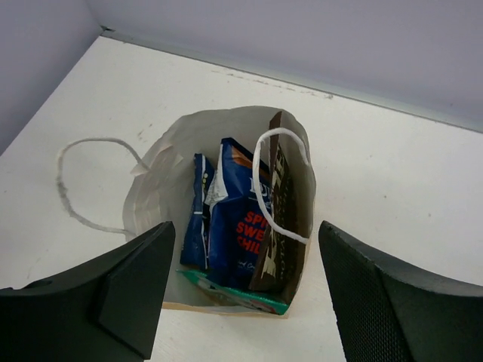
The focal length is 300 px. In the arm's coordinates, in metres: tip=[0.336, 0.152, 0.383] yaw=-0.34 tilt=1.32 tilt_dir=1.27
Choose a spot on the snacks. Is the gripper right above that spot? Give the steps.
Snacks: pixel (226, 226)
Spot straight below the gripper: (267, 265)
Offset right in the image: about -0.049 m
Offset up in the image: about 0.055 m
Image right, in the arm's axes = (cos(yaw), sin(yaw)) = (cos(-0.34), sin(-0.34)) = (0.943, -0.333)
Image up, in the arm's axes = (-sin(yaw), cos(yaw)) = (0.333, 0.943)
Move = offset right * image right + offset up * image up = -0.049 * (0.943, -0.333) + 0.055 * (0.333, 0.943) = (-0.028, 0.068) m
Target = tip + move = (0.336, 0.152) + (-0.028, 0.068) = (0.308, 0.220) m
Length of the move = sqrt((-0.028)^2 + 0.068^2) = 0.074 m
Lined up (within 0.02 m)? 0.074 >= 0.02, so no
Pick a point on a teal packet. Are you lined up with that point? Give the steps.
Teal packet: pixel (235, 296)
Spot straight below the gripper: (267, 265)
Offset right in the image: about -0.032 m
Offset up in the image: about -0.024 m
Image right, in the arm's axes = (cos(yaw), sin(yaw)) = (cos(-0.34), sin(-0.34)) = (0.943, -0.333)
Image up, in the arm's axes = (-sin(yaw), cos(yaw)) = (0.333, 0.943)
Move = offset right * image right + offset up * image up = -0.032 * (0.943, -0.333) + (-0.024) * (0.333, 0.943) = (-0.038, -0.012) m
Target = tip + move = (0.336, 0.152) + (-0.038, -0.012) = (0.298, 0.140) m
Length of the move = sqrt((-0.038)^2 + (-0.012)^2) = 0.040 m
Lined up (within 0.02 m)? 0.040 >= 0.02, so no
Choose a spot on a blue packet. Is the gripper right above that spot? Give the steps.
Blue packet: pixel (241, 219)
Spot straight below the gripper: (267, 265)
Offset right in the image: about -0.033 m
Offset up in the image: about 0.066 m
Image right, in the arm's axes = (cos(yaw), sin(yaw)) = (cos(-0.34), sin(-0.34)) = (0.943, -0.333)
Image up, in the arm's axes = (-sin(yaw), cos(yaw)) = (0.333, 0.943)
Move = offset right * image right + offset up * image up = -0.033 * (0.943, -0.333) + 0.066 * (0.333, 0.943) = (-0.009, 0.073) m
Target = tip + move = (0.336, 0.152) + (-0.009, 0.073) = (0.327, 0.225) m
Length of the move = sqrt((-0.009)^2 + 0.073^2) = 0.074 m
Lined up (within 0.02 m)? 0.074 >= 0.02, so no
